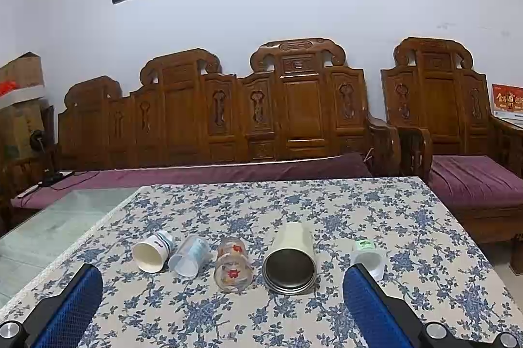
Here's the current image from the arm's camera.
Query: In the real world, how wide is the white paper cup located at (150, 255)?
Result: 6.6 cm
Query: Tell me how far into the scene the white paper cup located at (150, 255) sits, measured from the camera.
Result: 57.9 cm
Query: Compute the norm of the vector from the wooden armchair located at (443, 100) to the white paper cup located at (150, 255).
Result: 162.6 cm
Query: Estimate how far from the lens the wooden armchair located at (443, 100) is.
Result: 125.2 cm
